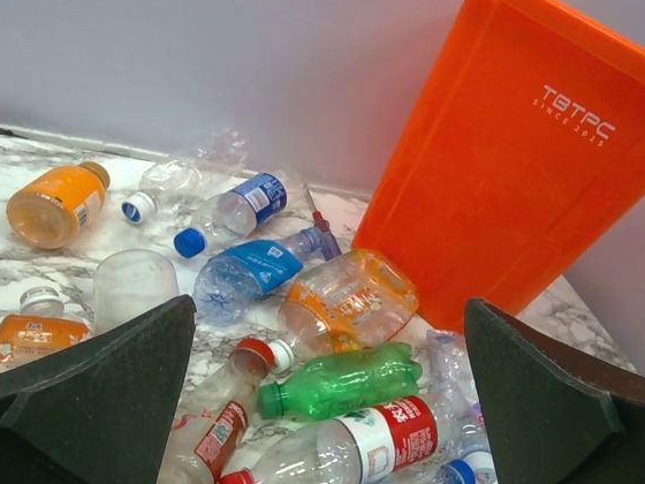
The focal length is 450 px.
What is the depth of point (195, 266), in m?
0.511
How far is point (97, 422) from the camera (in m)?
0.092
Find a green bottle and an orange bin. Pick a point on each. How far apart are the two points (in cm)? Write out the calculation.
Green bottle: at (336, 384), depth: about 41.7 cm
Orange bin: at (548, 121), depth: about 43.2 cm
Offset across the image: about 32.1 cm
Depth offset = 43.2 - 41.7 = 1.5 cm
Total distance = sqrt(offset across the image^2 + depth offset^2) = sqrt(32.1^2 + 1.5^2) = 32.1 cm
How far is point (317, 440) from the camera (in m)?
0.361
